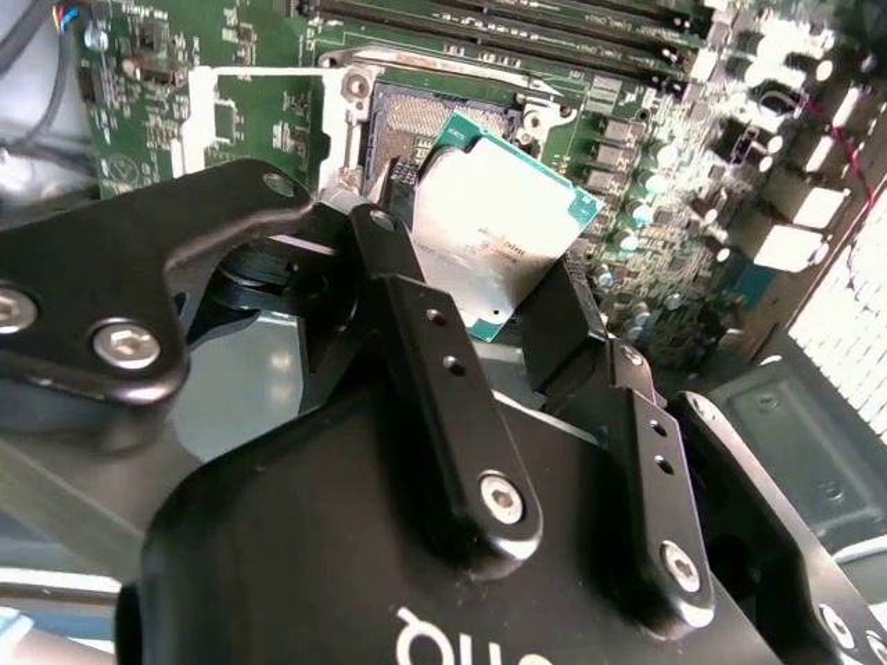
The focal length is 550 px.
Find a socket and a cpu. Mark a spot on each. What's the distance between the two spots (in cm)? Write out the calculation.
Socket: pixel (417, 125), depth ≈ 22.3 cm
Cpu: pixel (506, 223), depth ≈ 14.8 cm
Gap across the image ≈ 6.1 cm
Depth gap = 22.3 - 14.8 = 7.5 cm
Total distance = sqrt(gap across the image^2 + depth gap^2) = sqrt(6.1^2 + 7.5^2) = 9.7 cm
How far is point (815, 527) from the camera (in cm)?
18.5
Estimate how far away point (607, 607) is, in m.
0.070
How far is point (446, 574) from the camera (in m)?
0.063
